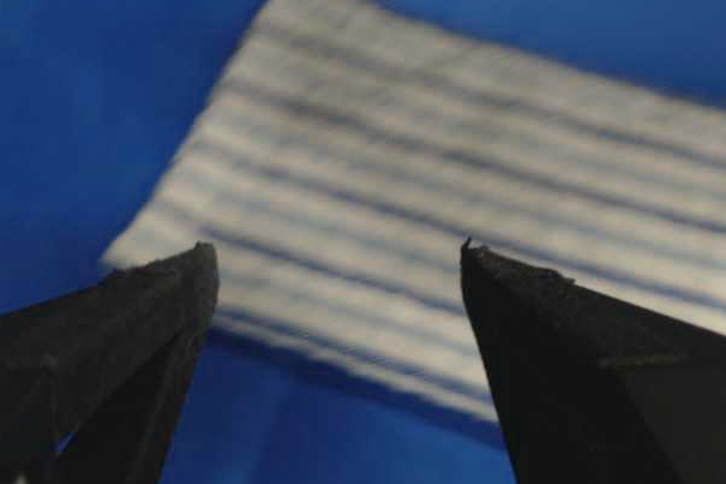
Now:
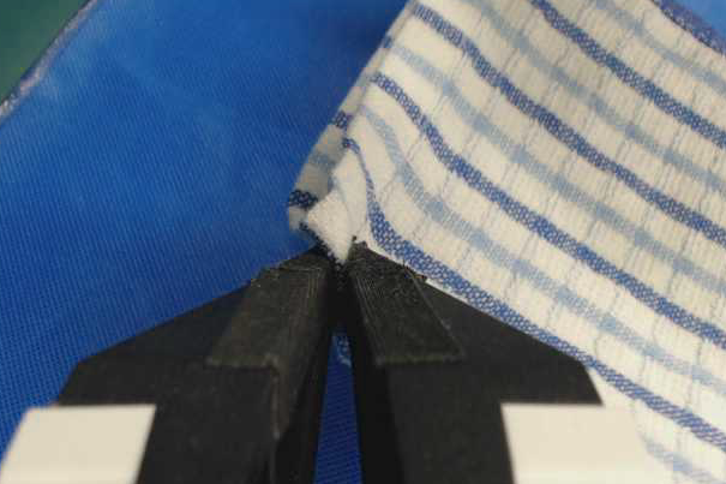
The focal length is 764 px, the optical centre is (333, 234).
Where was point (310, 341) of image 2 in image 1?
on the gripper
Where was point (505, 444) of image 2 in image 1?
on the gripper
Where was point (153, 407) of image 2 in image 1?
on the gripper
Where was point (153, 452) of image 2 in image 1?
on the gripper
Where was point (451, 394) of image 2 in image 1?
on the gripper
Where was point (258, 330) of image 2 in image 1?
on the gripper
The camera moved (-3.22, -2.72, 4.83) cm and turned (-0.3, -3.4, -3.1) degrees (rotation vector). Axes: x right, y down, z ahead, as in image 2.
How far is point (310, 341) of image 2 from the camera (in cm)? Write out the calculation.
Same point in image 1: it moves with the camera, so can't triangulate
Depth ≈ 11.7 cm
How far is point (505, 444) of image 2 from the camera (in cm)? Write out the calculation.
Same point in image 1: it moves with the camera, so can't triangulate
Depth ≈ 7.5 cm
